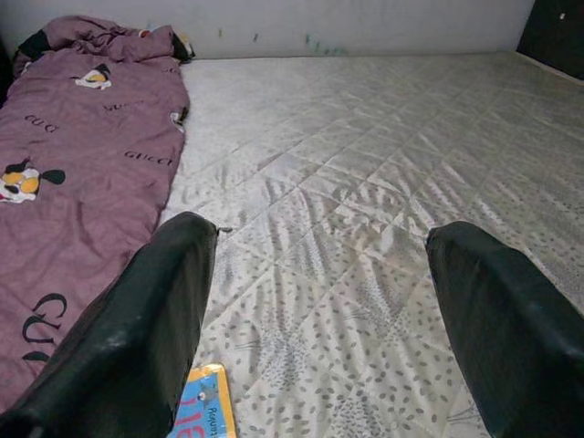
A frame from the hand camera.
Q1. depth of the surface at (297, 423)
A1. 0.383 m

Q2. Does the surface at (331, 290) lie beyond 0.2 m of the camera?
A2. yep

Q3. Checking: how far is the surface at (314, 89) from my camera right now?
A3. 1.085 m

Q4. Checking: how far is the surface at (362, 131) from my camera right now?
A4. 0.888 m

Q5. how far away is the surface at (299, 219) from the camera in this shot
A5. 0.633 m

